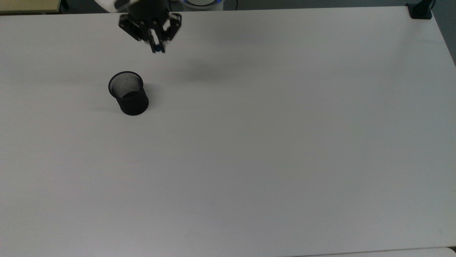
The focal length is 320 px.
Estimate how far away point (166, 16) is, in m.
0.64
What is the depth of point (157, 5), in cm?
59.8
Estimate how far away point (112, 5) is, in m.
0.53
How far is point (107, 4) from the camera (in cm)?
52.8
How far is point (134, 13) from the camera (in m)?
0.60
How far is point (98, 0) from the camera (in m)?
0.54
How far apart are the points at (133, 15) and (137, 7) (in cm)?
2.9
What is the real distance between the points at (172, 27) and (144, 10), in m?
0.09
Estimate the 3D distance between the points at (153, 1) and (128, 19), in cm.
9.9
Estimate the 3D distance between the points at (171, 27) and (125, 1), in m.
0.14
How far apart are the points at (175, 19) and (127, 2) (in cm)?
13.0
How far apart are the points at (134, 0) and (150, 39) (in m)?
0.15
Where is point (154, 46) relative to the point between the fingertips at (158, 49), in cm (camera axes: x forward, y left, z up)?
-0.5, 0.8, 0.4
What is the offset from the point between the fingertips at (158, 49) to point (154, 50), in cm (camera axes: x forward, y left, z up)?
-1.2, 0.8, -0.6
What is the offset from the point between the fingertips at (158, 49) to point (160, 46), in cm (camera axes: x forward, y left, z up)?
-2.5, -1.0, 0.0
